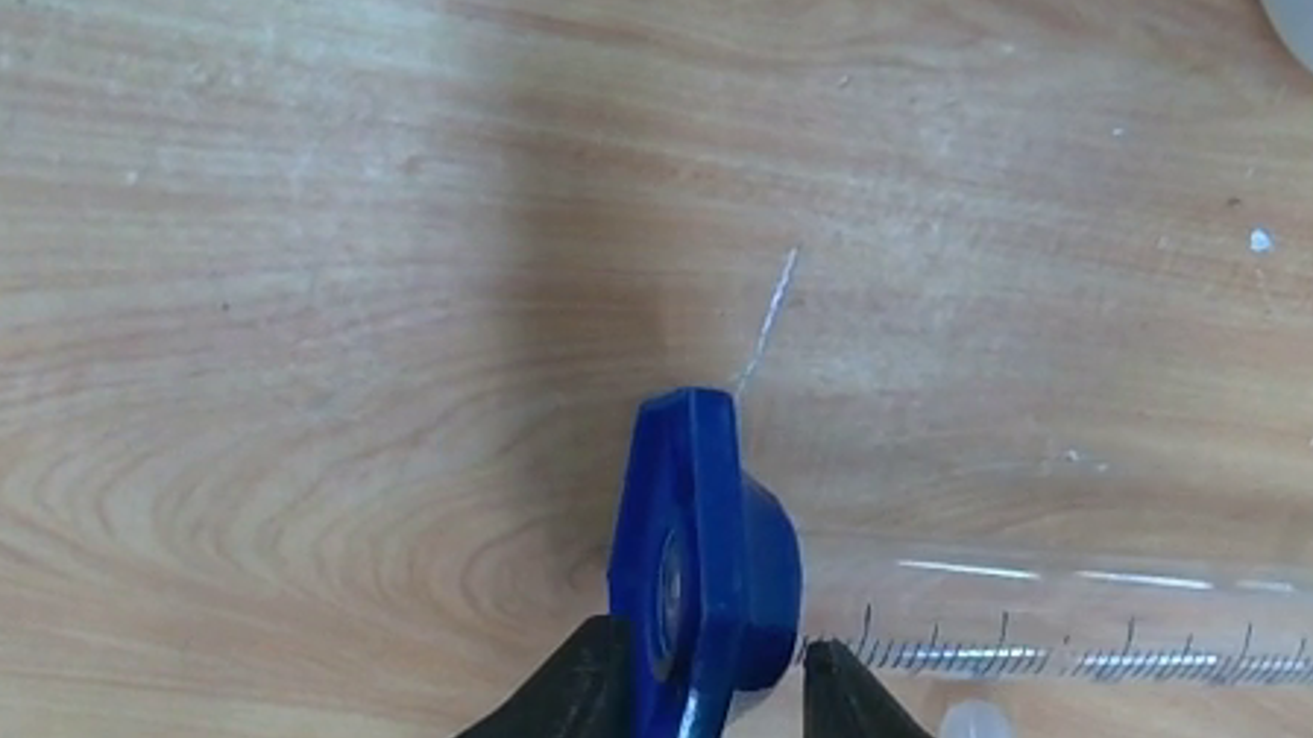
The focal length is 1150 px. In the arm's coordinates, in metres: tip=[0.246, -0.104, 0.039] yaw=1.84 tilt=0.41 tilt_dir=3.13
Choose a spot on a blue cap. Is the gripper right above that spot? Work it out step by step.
Blue cap: at (704, 554)
Where the gripper would land: (713, 656)
Gap right in the picture ≈ -0.002 m
Gap up in the picture ≈ 0.019 m
Picture right, in the arm's axes = (cos(yaw), sin(yaw)) = (cos(1.84), sin(1.84)) = (-0.266, 0.964)
Picture up, in the arm's axes = (-sin(yaw), cos(yaw)) = (-0.964, -0.266)
Move = gap right · picture right + gap up · picture up = -0.002 · (-0.266, 0.964) + 0.019 · (-0.964, -0.266) = (-0.018, -0.007) m
Goal = tip + move = (0.246, -0.104) + (-0.018, -0.007) = (0.228, -0.111) m
Length of the move = √((-0.018)² + (-0.007)²) = 0.019 m
Lined up (within 0.02 m)? 0.019 < 0.02, so yes
